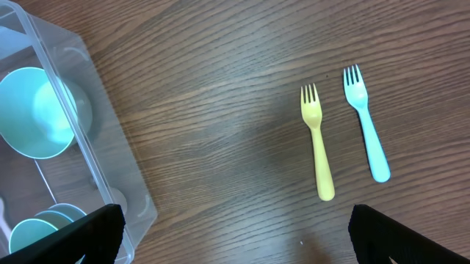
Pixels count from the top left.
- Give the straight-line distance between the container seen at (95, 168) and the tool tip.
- 22 centimetres
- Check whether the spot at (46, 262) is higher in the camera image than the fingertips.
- no
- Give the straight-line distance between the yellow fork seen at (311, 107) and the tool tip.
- 25 centimetres
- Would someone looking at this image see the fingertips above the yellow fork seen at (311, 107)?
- no
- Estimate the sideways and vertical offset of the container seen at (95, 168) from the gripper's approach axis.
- left 15 centimetres; down 7 centimetres
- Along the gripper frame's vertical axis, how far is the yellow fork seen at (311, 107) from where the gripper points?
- down 3 centimetres
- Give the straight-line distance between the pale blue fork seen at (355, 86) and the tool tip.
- 27 centimetres
